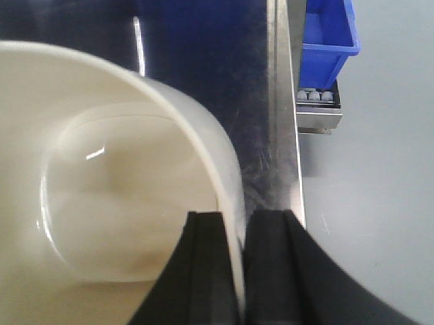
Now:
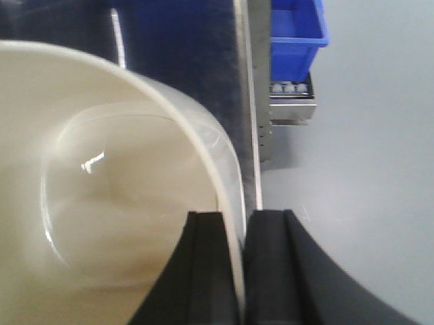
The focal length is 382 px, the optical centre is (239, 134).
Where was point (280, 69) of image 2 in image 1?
[306, 76]
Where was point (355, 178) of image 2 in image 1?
[378, 191]
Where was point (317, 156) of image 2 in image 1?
[340, 167]
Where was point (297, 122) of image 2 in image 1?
[320, 131]
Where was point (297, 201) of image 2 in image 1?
[317, 212]
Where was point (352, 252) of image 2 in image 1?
[372, 269]
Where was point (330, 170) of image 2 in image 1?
[352, 182]
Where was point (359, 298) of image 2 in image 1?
on the gripper
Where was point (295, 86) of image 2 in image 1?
[320, 94]
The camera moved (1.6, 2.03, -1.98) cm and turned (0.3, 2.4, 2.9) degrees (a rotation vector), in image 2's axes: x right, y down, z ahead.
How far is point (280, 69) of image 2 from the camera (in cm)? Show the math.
In image 1: (306, 76)
Lens distortion: small
With the camera's turn undone = (306, 76) rotated by (-0.3, -2.4, -2.9) degrees = (287, 76)
Shift in x = 287 - 280 = 7 px, too small to triangulate
Estimated depth ≈ 107.2 cm
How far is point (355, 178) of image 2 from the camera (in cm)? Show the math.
In image 1: (378, 191)
Lens distortion: small
With the camera's turn undone = (378, 191) rotated by (-0.3, -2.4, -2.9) degrees = (363, 186)
Shift in x = 363 - 355 = 8 px, too small to triangulate
Estimated depth ≈ 115.1 cm
